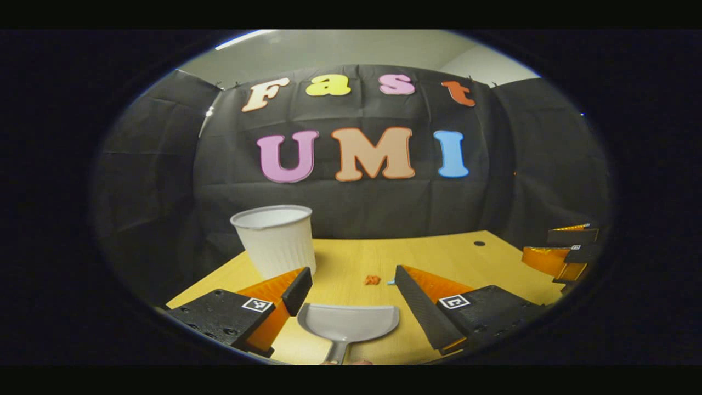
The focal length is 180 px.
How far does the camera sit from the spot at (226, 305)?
It's roughly 5.8 cm from the lens.
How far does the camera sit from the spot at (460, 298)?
About 6.6 cm.
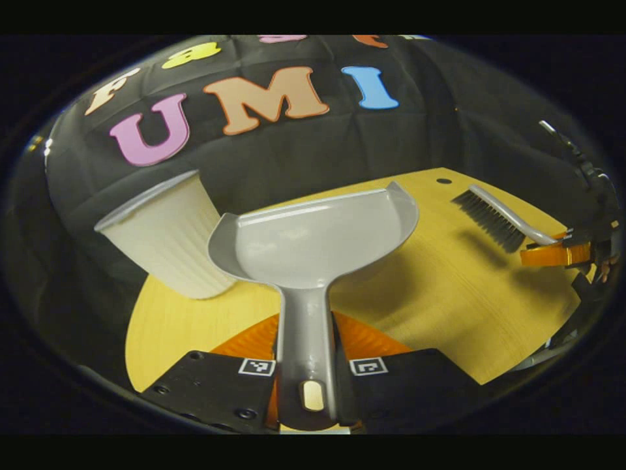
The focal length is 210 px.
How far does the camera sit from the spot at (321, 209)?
It's roughly 23.1 cm from the lens.
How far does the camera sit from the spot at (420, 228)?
About 35.8 cm.
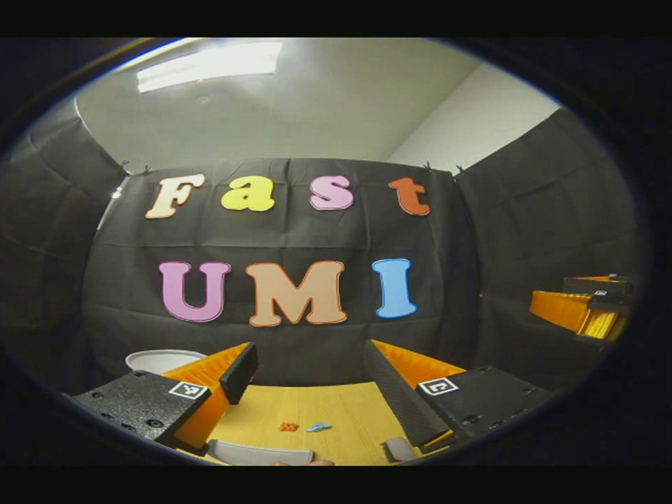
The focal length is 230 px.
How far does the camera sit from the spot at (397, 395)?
It's roughly 7.6 cm from the lens.
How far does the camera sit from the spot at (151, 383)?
About 5.1 cm.
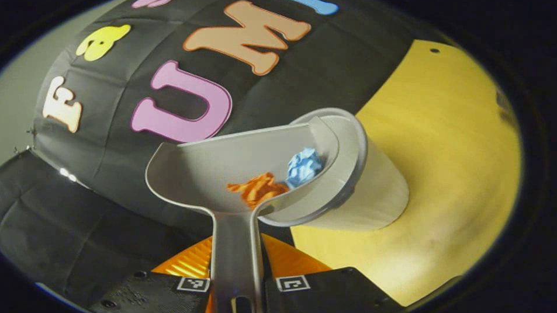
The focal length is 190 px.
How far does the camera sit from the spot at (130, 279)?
It's roughly 4.5 cm from the lens.
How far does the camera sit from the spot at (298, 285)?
About 6.3 cm.
